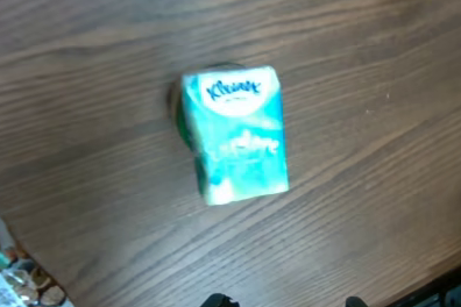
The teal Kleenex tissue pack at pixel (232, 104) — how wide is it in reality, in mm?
54 mm
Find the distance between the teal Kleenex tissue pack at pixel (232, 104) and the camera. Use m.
0.204 m
